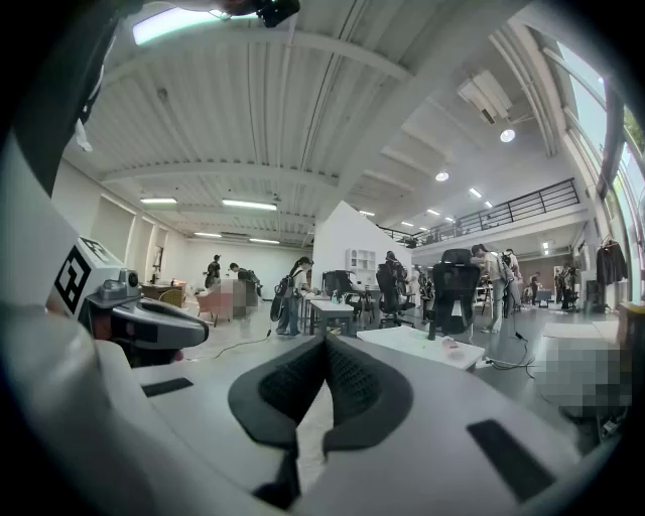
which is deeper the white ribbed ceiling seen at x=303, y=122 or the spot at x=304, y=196 The spot at x=304, y=196.
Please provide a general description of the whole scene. The photo shows a spacious indoor workspace seen through a wide-angle lens, with gripper jaws in the foreground. Several people are standing among tables and office chairs beneath a high, pale ceiling with bright lights. A railed upper level and tall windows are visible towards the right.
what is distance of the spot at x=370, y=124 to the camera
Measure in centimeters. About 144 cm.
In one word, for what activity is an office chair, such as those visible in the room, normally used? Sitting
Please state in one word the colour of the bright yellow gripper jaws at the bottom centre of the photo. Black
